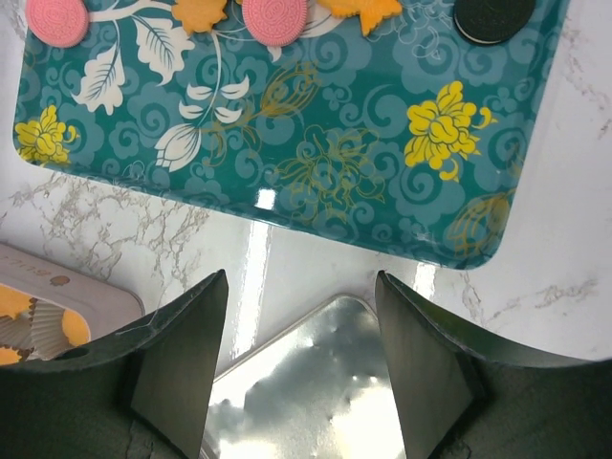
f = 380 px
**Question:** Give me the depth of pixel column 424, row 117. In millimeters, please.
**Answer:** 249 mm.

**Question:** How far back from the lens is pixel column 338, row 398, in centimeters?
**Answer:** 27.3 cm.

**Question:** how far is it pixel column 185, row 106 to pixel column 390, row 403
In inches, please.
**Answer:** 10.5 in.

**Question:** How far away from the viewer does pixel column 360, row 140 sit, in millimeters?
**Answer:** 258 mm.

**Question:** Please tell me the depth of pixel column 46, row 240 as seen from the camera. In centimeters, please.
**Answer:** 31.9 cm.

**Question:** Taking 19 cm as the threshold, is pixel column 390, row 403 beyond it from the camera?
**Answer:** Yes.

